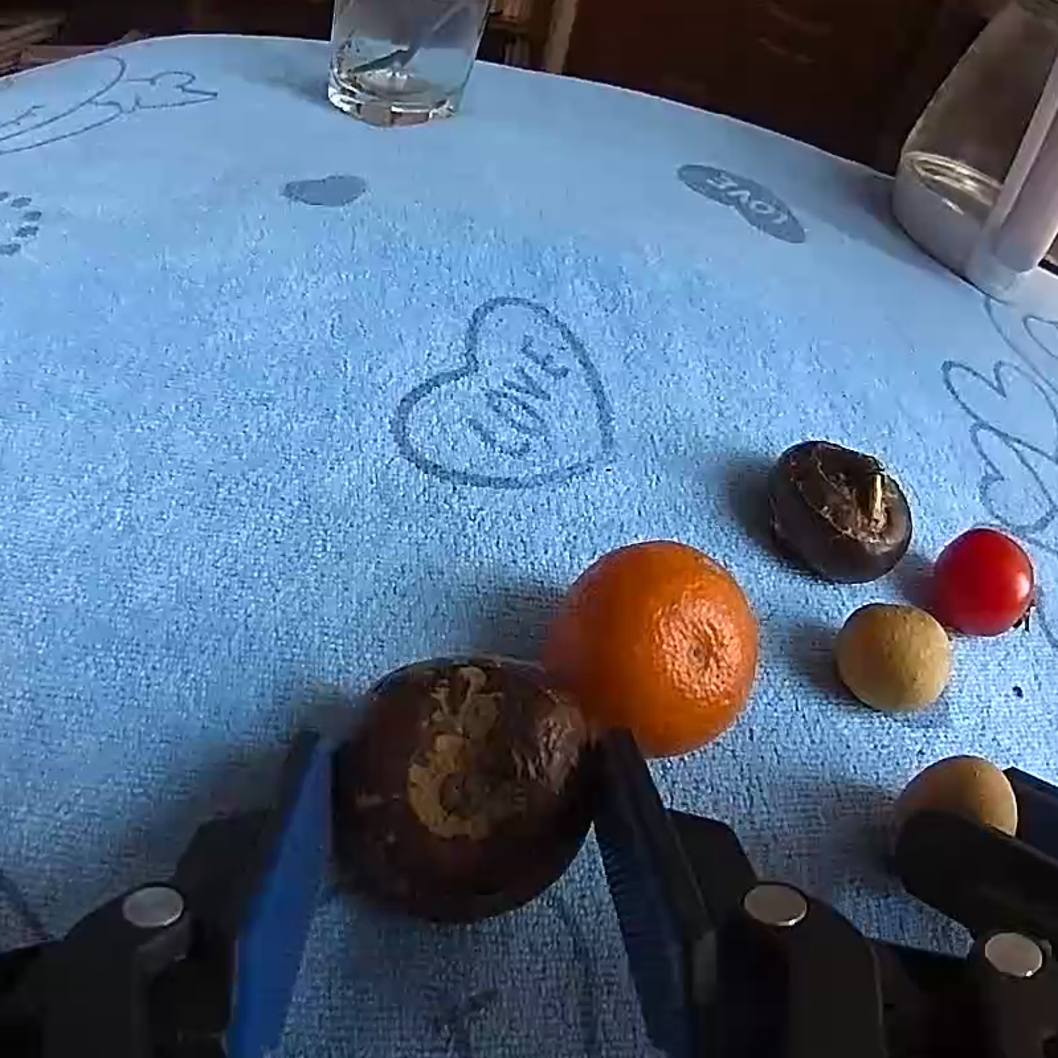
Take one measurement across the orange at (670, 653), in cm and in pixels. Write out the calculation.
Physical size ≈ 3.8 cm
Endpoints: (569, 592), (747, 700)
Size in pixels = √((747 − 569)² + (700 − 592)²) = 208 px
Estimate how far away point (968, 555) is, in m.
0.185
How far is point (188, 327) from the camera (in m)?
0.210
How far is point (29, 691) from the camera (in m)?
0.134
